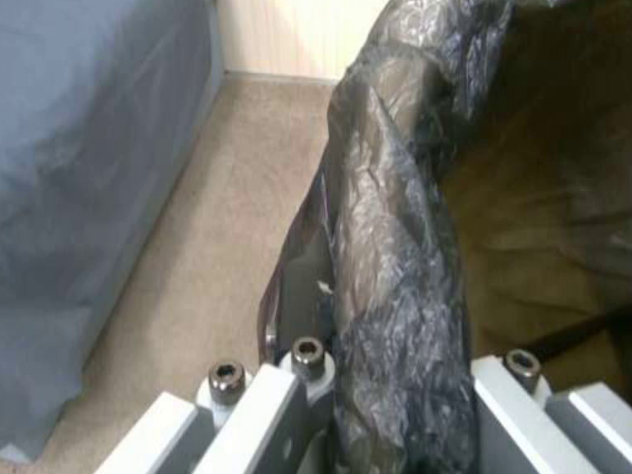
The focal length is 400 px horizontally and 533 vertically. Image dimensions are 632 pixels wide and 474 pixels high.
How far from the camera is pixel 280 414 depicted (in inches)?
3.28

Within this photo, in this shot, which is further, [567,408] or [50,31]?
[50,31]

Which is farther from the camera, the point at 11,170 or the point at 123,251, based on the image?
the point at 123,251

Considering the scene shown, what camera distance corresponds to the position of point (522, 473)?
7.6 centimetres

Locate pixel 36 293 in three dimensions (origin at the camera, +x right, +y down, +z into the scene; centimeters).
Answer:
(-29.4, 4.5, 40.6)

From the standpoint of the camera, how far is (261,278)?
0.669 metres

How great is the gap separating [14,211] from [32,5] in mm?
317

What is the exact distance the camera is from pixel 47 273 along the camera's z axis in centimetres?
42.5

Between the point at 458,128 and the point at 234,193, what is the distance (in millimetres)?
685

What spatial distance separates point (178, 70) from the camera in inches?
26.32

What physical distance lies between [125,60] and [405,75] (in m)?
0.532

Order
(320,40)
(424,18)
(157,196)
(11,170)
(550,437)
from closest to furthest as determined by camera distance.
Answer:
(550,437), (424,18), (11,170), (157,196), (320,40)

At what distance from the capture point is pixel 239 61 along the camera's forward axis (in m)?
0.984

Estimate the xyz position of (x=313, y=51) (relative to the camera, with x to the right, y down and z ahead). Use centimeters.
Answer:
(-0.6, -31.9, 94.2)

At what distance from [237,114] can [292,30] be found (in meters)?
0.188

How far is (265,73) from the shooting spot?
38.97 inches

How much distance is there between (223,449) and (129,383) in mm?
567

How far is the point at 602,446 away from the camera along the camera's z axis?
0.260ft

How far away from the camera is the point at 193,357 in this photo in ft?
1.922

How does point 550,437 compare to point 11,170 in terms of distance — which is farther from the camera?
point 11,170

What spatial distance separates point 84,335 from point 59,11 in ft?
1.149

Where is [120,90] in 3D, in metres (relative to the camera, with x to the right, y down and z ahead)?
(-0.260, -0.146, 0.527)

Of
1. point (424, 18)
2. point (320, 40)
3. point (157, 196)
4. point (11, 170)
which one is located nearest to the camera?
point (424, 18)
